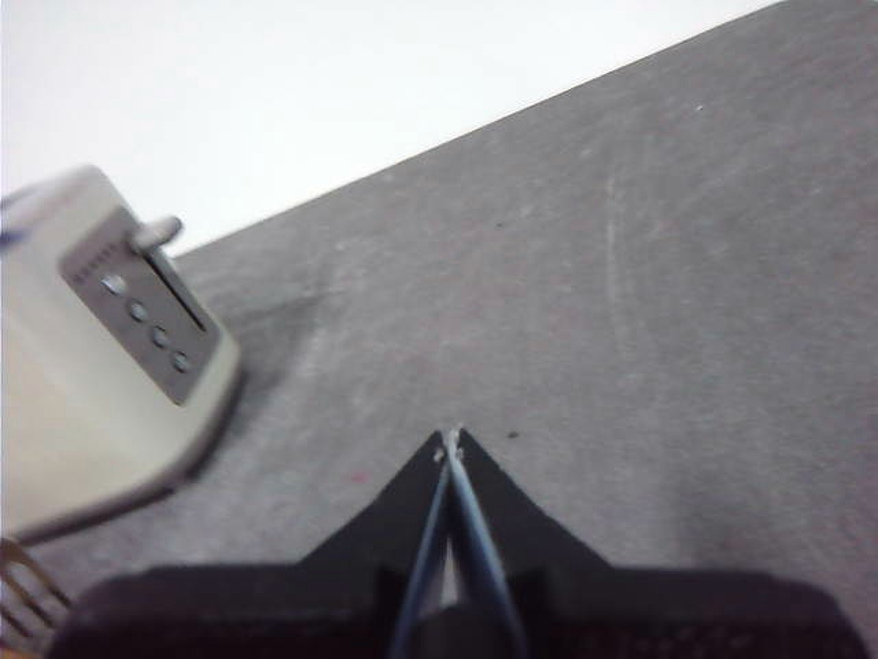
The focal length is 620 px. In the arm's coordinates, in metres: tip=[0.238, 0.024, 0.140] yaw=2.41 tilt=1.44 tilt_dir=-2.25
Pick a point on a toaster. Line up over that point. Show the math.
Toaster: pixel (84, 371)
Where the gripper would land: below the picture
Gap right in the picture ≈ -0.223 m
Gap up in the picture ≈ 0.193 m
Picture right, in the arm's axes = (cos(yaw), sin(yaw)) = (cos(2.41), sin(2.41)) = (-0.744, 0.668)
Picture up, in the arm's axes = (-sin(yaw), cos(yaw)) = (-0.668, -0.744)
Move = gap right × picture right + gap up × picture up = -0.223 × (-0.744, 0.668) + 0.193 × (-0.668, -0.744) = (0.037, -0.293) m
New position = tip + move = (0.238, 0.024) + (0.037, -0.293) = (0.275, -0.269) m
Length of the move = √(0.037² + (-0.293)²) = 0.295 m
Lined up already (within 0.02 m)? 0.295 ≥ 0.02, so no
